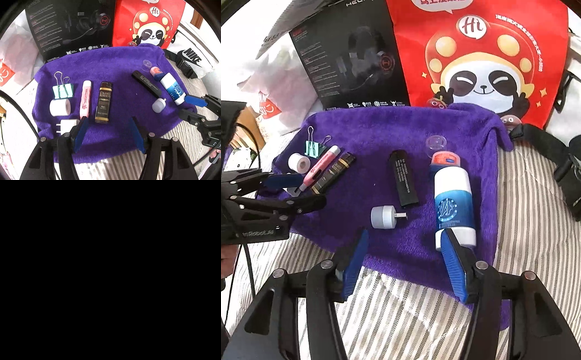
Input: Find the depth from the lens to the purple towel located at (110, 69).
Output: Relative to the camera, the purple towel located at (110, 69) sits at a depth of 192 millimeters.
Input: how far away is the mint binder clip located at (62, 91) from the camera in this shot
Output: The z-distance from the camera to the mint binder clip located at (62, 91) is 149 millimeters.
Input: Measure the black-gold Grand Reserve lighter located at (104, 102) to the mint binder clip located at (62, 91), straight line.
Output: In the real scene, the black-gold Grand Reserve lighter located at (104, 102) and the mint binder clip located at (62, 91) are separated by 84 millimeters, point to point.
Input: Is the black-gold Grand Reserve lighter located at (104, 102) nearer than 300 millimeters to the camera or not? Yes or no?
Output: yes
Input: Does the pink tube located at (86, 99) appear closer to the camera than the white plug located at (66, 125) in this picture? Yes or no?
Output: no
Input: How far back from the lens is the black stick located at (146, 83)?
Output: From the viewpoint of this photo, the black stick located at (146, 83) is 169 millimeters away.
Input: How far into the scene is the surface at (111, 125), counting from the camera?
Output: The distance from the camera to the surface at (111, 125) is 141 millimeters.
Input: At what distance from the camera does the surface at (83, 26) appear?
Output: In camera coordinates, the surface at (83, 26) has a depth of 143 millimeters.
